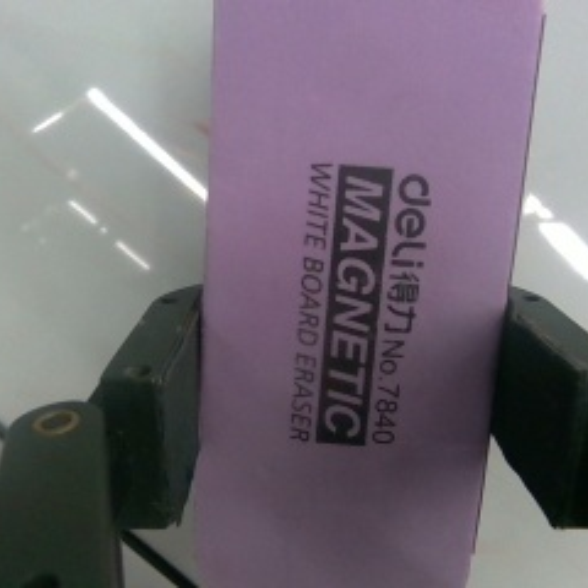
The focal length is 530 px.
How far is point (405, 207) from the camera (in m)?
0.078
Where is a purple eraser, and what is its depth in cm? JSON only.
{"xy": [373, 91], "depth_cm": 7.6}
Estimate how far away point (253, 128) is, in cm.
7.7
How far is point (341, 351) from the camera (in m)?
0.082
